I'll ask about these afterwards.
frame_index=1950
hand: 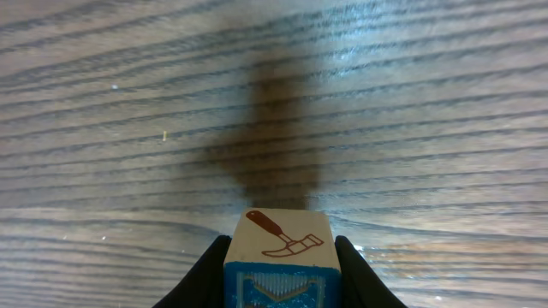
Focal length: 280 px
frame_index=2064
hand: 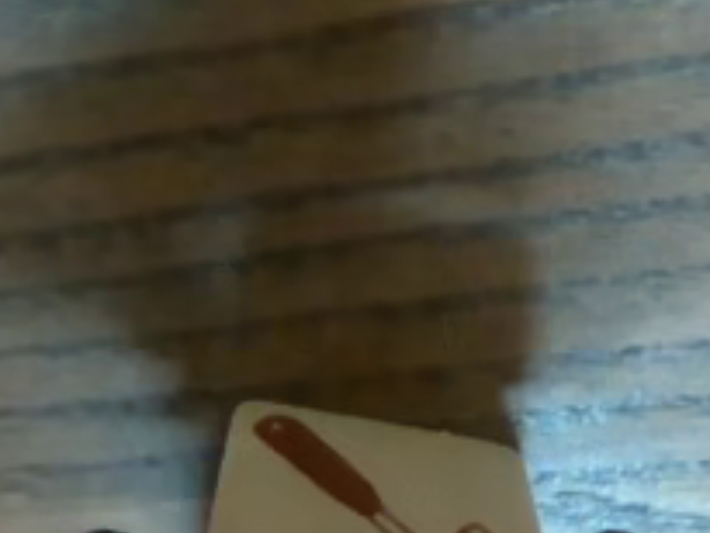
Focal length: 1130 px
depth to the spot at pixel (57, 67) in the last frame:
10.4 cm.
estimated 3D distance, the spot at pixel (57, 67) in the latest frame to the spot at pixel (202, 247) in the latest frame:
2.2 cm.
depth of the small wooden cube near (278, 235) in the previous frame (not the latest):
8.7 cm.
